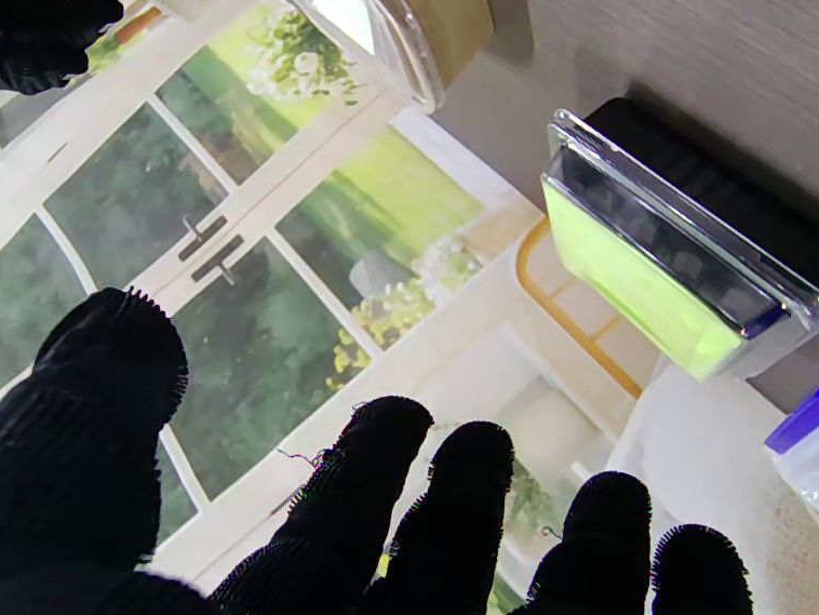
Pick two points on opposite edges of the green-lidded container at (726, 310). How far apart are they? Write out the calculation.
Actual size ≈ 14.1 cm
Opposite edges: (543, 177), (787, 354)
Apparent size = √((787 - 543)² + (354 - 177)²) = 301 px
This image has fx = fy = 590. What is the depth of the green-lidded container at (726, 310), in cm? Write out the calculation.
Depth = focal length × actual size / apparent size = 590 × 14.1 / 301 = 27.6 cm
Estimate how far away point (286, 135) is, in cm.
70.0
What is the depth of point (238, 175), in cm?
69.8
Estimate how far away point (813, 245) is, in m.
0.249
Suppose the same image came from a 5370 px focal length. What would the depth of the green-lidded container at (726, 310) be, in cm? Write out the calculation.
Depth = focal length × actual size / apparent size = 5370 × 14.1 / 301 = 251.6 cm
